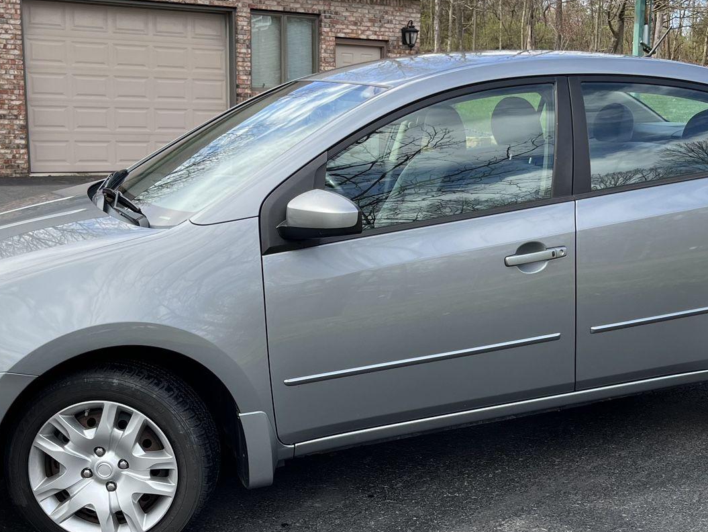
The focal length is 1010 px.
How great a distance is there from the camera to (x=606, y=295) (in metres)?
4.01

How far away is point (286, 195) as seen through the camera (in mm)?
3603

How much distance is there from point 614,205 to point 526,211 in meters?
0.40

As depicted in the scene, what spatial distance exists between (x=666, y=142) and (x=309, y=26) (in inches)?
569

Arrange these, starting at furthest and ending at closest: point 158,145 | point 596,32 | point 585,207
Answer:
point 596,32 → point 158,145 → point 585,207

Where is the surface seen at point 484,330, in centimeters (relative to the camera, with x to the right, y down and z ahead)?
(50, 24, 382)

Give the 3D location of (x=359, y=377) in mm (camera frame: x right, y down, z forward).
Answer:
(20, 406, 3671)

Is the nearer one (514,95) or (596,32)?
(514,95)

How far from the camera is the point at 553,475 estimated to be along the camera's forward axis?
13.7 feet

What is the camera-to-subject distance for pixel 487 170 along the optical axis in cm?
393

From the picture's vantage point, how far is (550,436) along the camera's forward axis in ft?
15.2

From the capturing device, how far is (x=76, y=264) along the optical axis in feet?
11.1

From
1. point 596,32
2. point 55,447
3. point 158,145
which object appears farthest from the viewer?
point 596,32

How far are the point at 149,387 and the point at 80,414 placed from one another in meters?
0.25

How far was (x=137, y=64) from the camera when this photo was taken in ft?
53.8

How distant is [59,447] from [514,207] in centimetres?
189

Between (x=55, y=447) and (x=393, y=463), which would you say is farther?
(x=393, y=463)

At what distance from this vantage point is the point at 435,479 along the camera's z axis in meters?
4.15

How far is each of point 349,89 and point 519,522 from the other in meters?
1.84

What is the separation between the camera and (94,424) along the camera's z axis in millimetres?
3442

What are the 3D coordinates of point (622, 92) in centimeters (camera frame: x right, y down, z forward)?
(113, -73, 423)

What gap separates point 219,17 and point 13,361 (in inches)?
576

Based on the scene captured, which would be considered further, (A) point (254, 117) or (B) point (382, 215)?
(A) point (254, 117)
